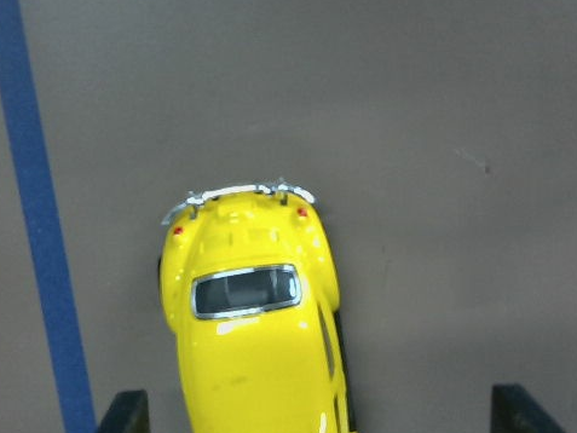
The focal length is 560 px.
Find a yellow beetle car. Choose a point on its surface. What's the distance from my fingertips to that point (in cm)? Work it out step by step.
Where the fingertips would meet: pixel (317, 403), depth ≈ 16.0 cm
Yellow beetle car: pixel (249, 288), depth ≈ 13.2 cm
Ahead = object depth - fingertip depth = 13.2 - 16.0 = -2.8 cm
Right of the fingertips ≈ -1.8 cm
Down from the fingertips ≈ -3.8 cm
Distance = sqrt(ahead^2 + right^2 + down^2) = sqrt((-2.8)^2 + (-1.8)^2 + (-3.8)^2) = 5.1 cm
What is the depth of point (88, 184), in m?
0.16
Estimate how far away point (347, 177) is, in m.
0.16
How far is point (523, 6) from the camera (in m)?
0.16
